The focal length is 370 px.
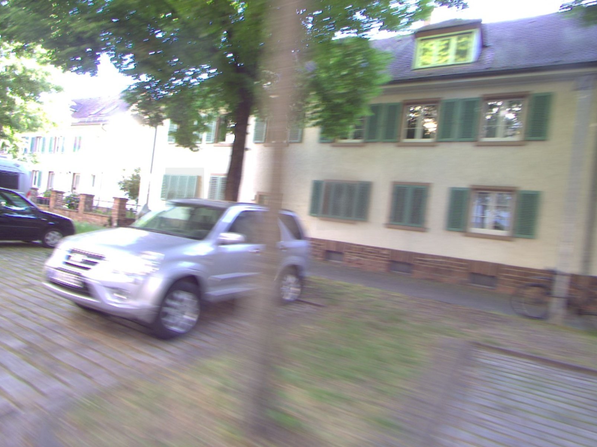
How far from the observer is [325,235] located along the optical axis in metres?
14.0

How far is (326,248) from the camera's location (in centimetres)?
1405

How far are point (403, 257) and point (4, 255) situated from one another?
1115 cm

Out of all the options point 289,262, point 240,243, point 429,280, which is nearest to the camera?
point 289,262

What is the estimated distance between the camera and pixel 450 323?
20.8ft

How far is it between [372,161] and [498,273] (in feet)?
17.7

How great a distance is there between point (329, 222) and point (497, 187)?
566 cm

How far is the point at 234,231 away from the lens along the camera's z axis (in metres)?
5.42

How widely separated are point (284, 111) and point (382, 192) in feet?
37.7

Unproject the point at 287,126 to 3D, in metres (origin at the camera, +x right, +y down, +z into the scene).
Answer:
(-0.07, -0.53, 2.12)

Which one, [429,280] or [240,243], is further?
[429,280]

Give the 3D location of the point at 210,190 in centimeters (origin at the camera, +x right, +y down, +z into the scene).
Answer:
(-412, -147, 1709)

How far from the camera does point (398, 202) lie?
12846 mm

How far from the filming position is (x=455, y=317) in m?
6.79

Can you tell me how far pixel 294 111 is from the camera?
216 centimetres

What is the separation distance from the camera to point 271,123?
6.99 feet

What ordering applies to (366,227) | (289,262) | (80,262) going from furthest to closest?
(366,227), (80,262), (289,262)

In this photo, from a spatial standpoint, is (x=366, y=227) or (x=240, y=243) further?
(x=366, y=227)

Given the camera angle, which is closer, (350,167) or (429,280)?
(429,280)

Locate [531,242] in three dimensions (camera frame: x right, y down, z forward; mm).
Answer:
(6794, 534, 10982)

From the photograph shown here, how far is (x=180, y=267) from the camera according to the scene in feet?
13.4

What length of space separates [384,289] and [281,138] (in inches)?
291

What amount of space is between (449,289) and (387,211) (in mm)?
3549
